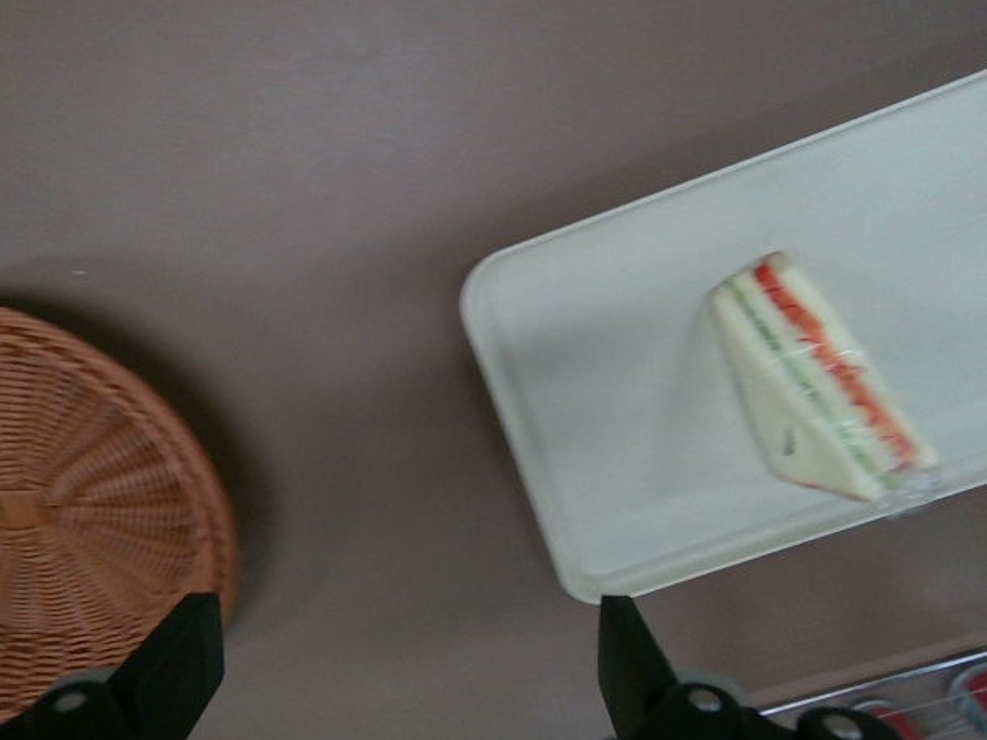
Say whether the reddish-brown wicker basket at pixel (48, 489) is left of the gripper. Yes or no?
Yes

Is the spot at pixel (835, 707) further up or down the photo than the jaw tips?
Down

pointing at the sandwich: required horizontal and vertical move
Right: 20.8 centimeters, up: 2.9 centimeters

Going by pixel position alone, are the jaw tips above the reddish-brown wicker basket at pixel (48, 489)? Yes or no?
No

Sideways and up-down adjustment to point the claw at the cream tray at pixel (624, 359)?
Right: 11.6 centimeters, up: 3.6 centimeters

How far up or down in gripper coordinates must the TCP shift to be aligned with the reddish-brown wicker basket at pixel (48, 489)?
Down: 4.8 centimeters

